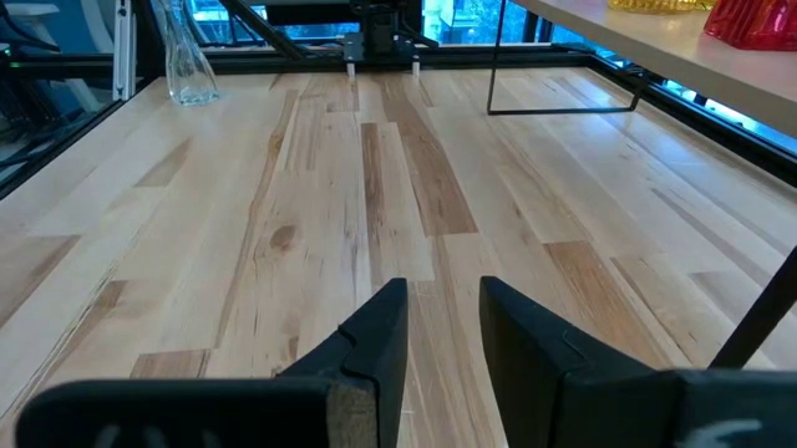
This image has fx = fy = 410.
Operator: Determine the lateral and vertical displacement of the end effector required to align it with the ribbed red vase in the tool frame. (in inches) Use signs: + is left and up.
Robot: [-6.7, 3.2]
